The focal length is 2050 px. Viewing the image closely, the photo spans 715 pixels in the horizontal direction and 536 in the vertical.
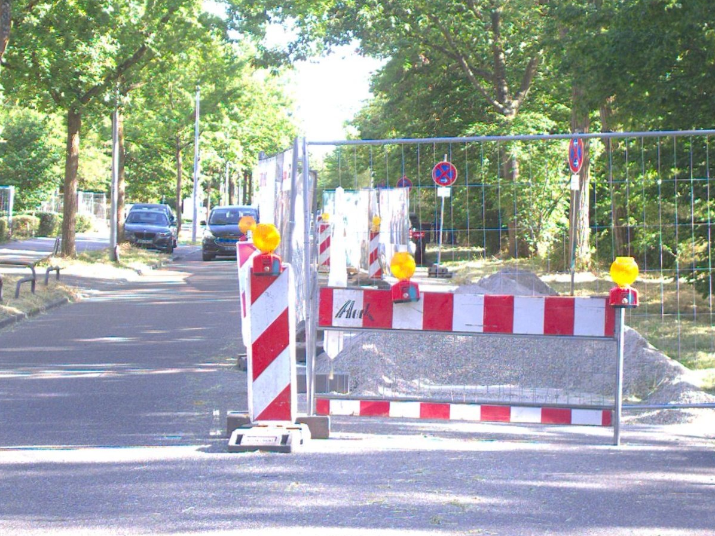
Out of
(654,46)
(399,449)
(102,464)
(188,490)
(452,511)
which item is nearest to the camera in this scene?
(452,511)

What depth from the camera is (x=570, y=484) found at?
11738 mm

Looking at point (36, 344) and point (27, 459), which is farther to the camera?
point (36, 344)

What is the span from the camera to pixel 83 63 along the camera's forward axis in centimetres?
4656

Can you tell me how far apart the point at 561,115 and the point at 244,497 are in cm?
4036

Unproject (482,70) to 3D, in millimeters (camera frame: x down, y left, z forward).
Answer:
(-5880, -3734, 61403)

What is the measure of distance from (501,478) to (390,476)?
651 millimetres

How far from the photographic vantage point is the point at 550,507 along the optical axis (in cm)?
1084

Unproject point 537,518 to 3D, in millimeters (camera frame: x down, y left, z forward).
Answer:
(1250, -900, 10335)

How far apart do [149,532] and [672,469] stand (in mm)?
4089

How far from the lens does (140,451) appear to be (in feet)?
43.2

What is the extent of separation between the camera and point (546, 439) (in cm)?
1407

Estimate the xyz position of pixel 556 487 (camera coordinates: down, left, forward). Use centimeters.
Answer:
(123, -112, 1162)

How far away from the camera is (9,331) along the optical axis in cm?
2611

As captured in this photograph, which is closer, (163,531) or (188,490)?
(163,531)

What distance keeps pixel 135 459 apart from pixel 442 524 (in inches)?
131

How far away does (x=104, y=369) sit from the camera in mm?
20159

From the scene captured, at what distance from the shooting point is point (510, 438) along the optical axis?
1399 cm

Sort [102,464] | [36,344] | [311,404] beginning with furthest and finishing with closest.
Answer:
[36,344], [311,404], [102,464]

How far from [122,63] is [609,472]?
36587mm

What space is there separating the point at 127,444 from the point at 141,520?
3261 mm

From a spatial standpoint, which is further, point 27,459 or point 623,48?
point 623,48

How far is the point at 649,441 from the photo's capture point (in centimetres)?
1404
